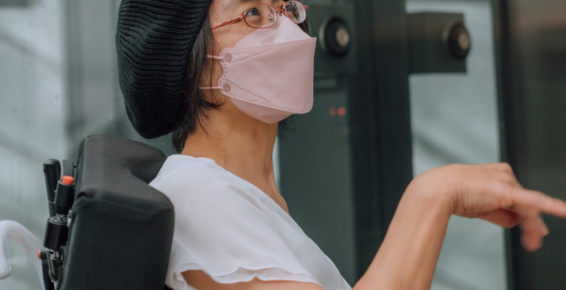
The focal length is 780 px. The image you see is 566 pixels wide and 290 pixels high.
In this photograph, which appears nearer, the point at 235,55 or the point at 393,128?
the point at 235,55

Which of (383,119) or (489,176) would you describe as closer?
(489,176)

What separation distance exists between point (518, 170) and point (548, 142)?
176mm

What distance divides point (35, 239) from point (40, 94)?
171cm

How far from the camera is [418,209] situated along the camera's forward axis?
1118mm

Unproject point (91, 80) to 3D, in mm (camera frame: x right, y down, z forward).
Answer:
(-739, -247, 2959)

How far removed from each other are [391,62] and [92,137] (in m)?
2.03

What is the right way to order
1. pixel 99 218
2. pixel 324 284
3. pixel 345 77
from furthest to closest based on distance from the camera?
pixel 345 77 > pixel 324 284 > pixel 99 218

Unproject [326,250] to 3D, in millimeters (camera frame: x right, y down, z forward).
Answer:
(176, 424, 3149)

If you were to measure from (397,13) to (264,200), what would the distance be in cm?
217

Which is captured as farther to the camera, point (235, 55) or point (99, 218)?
point (235, 55)

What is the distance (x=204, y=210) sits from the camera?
120 centimetres

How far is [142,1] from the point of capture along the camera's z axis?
144cm

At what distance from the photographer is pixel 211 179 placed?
1.24 metres

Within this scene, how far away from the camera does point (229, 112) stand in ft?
4.82

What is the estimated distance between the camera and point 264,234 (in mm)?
1195

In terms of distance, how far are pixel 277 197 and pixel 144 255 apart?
437 millimetres

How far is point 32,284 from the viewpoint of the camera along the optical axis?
3218mm

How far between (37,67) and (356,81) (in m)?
1.31

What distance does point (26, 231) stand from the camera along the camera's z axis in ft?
4.92

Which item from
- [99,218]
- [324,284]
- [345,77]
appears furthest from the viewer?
[345,77]

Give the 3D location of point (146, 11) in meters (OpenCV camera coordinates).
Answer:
(-0.25, -0.25, 1.43)

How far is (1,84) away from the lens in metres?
3.26
